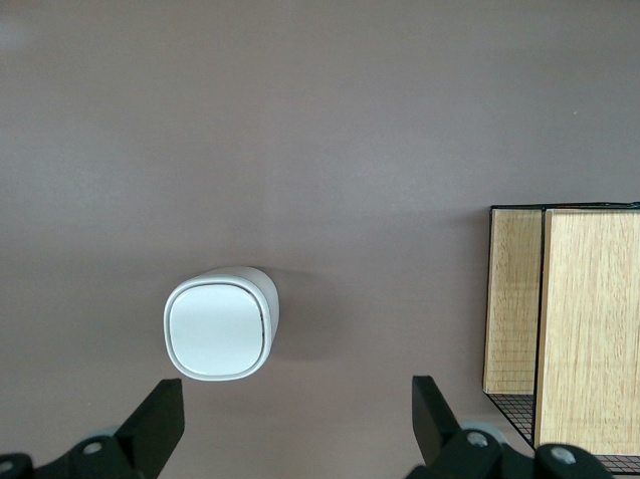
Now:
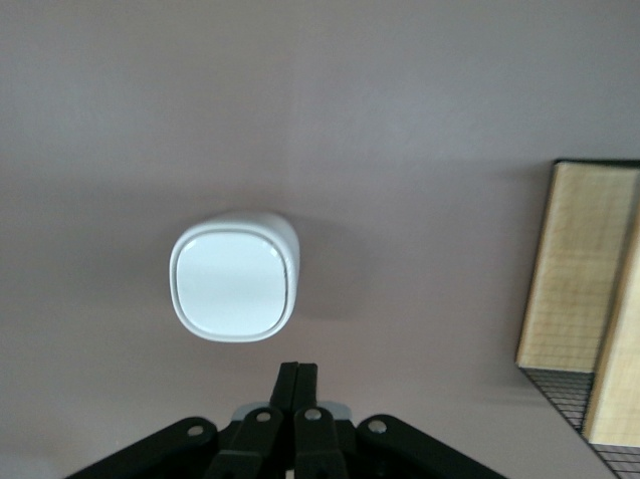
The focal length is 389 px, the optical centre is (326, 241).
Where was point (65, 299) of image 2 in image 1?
[72, 356]
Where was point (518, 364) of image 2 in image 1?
[485, 390]
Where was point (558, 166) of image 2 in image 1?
[492, 212]
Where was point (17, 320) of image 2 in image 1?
[27, 379]
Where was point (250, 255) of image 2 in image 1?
[232, 303]
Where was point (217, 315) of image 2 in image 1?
[205, 357]
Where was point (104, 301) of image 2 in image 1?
[107, 356]
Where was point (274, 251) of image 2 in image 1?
[253, 298]
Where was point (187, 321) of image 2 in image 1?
[179, 365]
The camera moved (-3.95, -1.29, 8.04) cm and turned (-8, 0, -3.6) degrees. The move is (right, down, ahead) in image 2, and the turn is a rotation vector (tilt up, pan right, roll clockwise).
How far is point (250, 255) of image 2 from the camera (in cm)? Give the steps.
Match in image 1: (232, 303)
Lens distortion: small
Without the rotation = (232, 303) rotated by (8, 0, 3.6) degrees = (231, 242)
Shift in x = 231 - 250 = -19 px
Pixels from centre = 231 - 326 = -95 px
Depth = (focal length * move right - pixels from centre * move ahead) / shift = (389 * (-3.95) - (-95) * 8.04) / (-19) = (-1536.55 - (-763.8)) / (-19) = -772.75 / (-19) = 40.7 cm
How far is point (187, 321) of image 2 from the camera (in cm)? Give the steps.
Match in image 1: (179, 365)
Lens distortion: small
Without the rotation = (179, 365) rotated by (8, 0, 3.6) degrees = (178, 298)
Shift in y = 298 - 321 = -23 px
Pixels from centre = 298 - 241 = 57 px
Depth = (focal length * move down - pixels from centre * move ahead) / shift = (389 * (-1.29) - 57 * 8.04) / (-23) = (-501.81 - 458.28) / (-23) = -960.09 / (-23) = 41.7 cm
